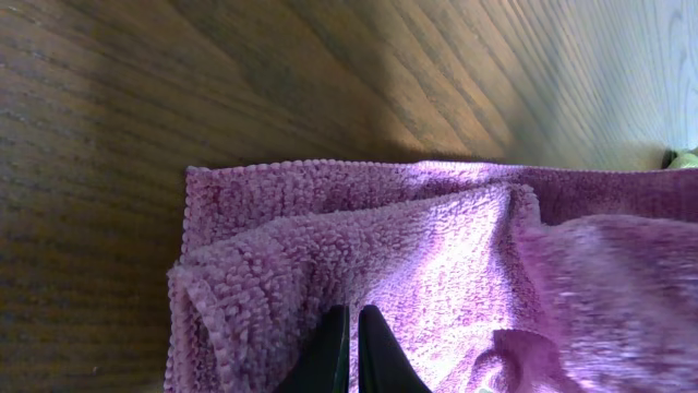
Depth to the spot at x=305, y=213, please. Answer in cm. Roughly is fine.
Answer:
10
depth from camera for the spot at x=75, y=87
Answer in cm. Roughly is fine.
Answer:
7
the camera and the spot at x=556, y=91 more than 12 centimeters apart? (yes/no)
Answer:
yes
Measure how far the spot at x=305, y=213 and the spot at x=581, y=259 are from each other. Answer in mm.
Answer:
107
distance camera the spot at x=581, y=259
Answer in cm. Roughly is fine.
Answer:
13
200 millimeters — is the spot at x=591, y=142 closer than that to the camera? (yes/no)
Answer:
no
